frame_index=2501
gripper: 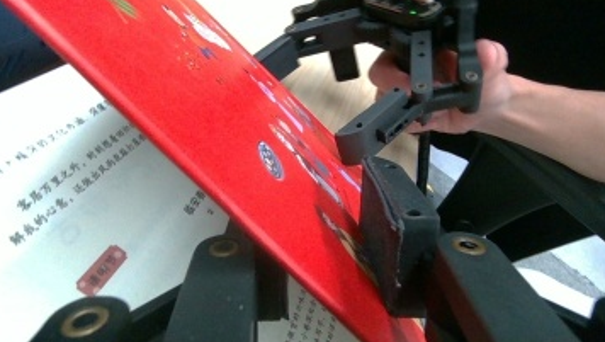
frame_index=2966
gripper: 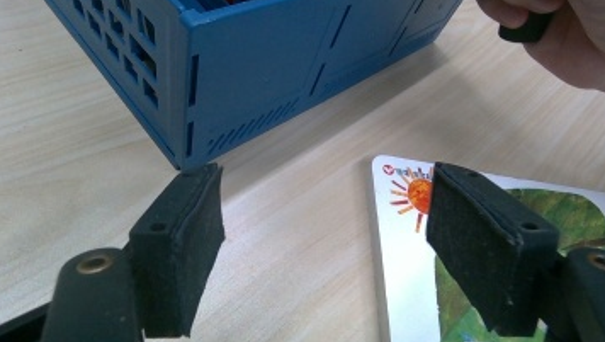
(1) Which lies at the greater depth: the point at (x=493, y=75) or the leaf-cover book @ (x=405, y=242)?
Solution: point at (x=493, y=75)
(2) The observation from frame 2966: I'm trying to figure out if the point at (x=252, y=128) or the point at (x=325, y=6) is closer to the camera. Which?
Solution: point at (x=325, y=6)
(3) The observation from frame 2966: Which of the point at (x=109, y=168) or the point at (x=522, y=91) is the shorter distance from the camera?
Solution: point at (x=109, y=168)
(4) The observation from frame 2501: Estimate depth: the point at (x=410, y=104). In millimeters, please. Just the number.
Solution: 181
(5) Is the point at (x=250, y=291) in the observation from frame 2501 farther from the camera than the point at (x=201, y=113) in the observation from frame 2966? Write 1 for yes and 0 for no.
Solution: 0
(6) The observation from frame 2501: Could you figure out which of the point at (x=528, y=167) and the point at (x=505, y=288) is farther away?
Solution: point at (x=528, y=167)
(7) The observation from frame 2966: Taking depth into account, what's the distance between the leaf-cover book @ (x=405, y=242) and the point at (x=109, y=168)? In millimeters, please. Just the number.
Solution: 151
